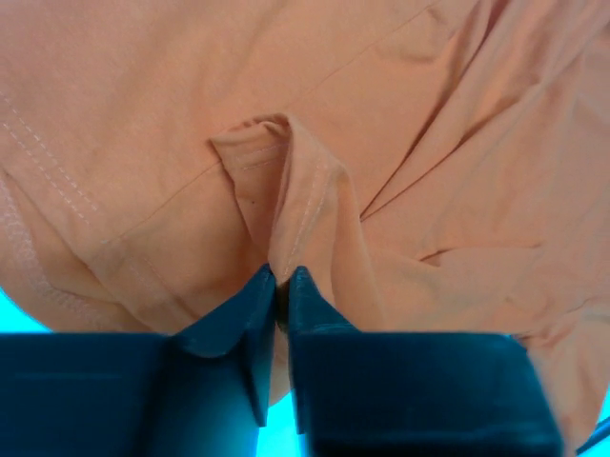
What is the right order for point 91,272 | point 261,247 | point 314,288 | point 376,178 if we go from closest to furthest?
1. point 314,288
2. point 91,272
3. point 261,247
4. point 376,178

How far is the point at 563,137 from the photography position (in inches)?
11.04

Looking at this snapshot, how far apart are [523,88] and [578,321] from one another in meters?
0.20

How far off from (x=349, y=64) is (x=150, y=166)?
0.390ft

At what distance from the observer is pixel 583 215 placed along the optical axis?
31.3cm

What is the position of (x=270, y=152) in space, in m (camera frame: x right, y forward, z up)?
(-0.012, 0.167, 0.035)

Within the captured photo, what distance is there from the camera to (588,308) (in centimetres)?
32.5

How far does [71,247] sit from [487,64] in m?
0.26

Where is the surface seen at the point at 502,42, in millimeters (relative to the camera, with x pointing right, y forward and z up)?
(134, 242, 124)

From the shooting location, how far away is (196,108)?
17.5 cm

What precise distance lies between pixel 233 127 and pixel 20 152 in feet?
0.29

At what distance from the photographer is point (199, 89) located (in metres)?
0.17

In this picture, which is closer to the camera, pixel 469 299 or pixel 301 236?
pixel 301 236

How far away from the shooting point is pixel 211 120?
0.582 ft

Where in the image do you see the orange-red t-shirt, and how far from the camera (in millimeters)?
(430,125), 217 millimeters

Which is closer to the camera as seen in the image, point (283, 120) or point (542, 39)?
point (283, 120)

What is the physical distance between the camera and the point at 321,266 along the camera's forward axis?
0.505 ft

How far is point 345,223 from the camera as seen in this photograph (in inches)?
6.22
